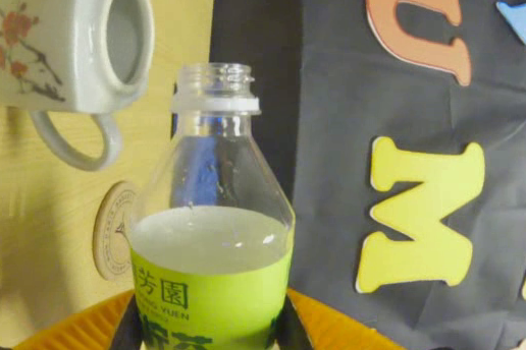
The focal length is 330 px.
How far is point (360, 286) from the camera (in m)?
0.591
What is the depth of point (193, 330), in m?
0.092
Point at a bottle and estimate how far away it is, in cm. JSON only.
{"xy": [211, 217], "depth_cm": 9.6}
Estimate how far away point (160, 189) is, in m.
0.104
